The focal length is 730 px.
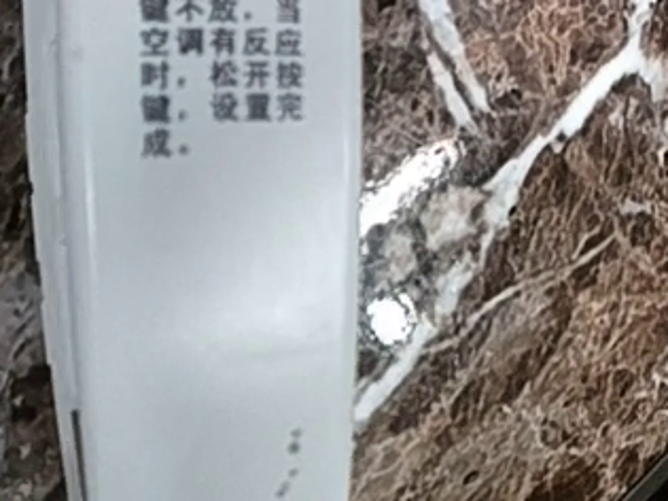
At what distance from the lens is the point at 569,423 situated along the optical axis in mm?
163

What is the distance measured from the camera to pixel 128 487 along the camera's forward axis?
6.6cm

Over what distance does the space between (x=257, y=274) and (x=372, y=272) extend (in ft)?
0.223

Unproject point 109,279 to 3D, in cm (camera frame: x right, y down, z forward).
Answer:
(-2.0, 0.2, 6.2)

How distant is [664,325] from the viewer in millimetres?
172

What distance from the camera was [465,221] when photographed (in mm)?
140

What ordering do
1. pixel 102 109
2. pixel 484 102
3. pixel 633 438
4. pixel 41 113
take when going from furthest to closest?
1. pixel 633 438
2. pixel 484 102
3. pixel 41 113
4. pixel 102 109

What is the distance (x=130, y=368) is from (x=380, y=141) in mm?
77

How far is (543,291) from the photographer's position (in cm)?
15.2

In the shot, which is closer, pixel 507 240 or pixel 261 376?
pixel 261 376

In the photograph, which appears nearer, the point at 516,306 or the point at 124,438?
the point at 124,438

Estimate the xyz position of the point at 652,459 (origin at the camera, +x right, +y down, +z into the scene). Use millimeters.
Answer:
(88, 55, 180)

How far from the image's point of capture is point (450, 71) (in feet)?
0.439

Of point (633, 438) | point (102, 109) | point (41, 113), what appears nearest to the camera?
point (102, 109)

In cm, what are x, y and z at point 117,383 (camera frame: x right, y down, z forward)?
(-2.0, 1.2, 6.4)

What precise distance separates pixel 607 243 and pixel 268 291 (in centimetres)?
11.3

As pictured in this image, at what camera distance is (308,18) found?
65mm

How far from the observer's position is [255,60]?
2.50 inches

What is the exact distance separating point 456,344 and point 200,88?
96 millimetres

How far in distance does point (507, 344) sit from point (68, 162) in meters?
0.112

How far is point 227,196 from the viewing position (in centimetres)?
6.5

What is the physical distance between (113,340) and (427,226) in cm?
8.4

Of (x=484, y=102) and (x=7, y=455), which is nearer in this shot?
(x=7, y=455)
